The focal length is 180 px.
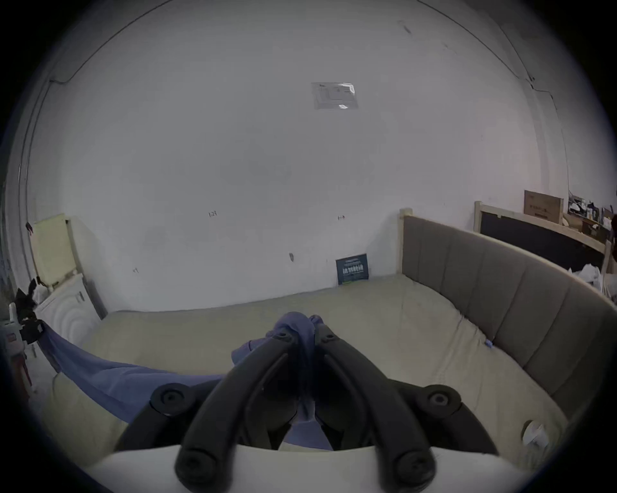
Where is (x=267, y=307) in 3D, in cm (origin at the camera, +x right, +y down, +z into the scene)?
(-19.6, 28.8, 82.1)

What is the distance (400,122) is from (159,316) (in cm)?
176.8

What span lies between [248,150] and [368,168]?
1.925 feet

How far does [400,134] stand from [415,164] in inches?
7.63

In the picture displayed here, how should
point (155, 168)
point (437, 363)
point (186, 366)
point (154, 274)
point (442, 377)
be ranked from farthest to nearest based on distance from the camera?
point (154, 274)
point (155, 168)
point (186, 366)
point (437, 363)
point (442, 377)

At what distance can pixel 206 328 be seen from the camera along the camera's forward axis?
0.69 m

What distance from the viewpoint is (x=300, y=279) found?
0.94m

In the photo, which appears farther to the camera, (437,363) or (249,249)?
(249,249)

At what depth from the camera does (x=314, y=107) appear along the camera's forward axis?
0.71 meters

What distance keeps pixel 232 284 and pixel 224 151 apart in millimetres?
660

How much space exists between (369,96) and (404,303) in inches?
40.56

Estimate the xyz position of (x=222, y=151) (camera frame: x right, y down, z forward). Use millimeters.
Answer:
(-399, -442, 709)

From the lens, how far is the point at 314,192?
2.726ft

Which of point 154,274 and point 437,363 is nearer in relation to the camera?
point 437,363

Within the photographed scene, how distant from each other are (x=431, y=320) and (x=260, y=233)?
0.81 metres

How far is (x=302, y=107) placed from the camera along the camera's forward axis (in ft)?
2.30

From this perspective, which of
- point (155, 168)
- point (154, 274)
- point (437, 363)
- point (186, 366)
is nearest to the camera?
point (437, 363)

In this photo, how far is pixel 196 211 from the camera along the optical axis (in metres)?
0.77

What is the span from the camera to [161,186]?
0.70 m

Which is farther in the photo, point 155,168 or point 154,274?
point 154,274

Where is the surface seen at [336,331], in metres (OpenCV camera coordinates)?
(0.099, 0.300, 0.601)

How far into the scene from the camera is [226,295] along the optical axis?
89.8 centimetres

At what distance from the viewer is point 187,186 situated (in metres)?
0.73
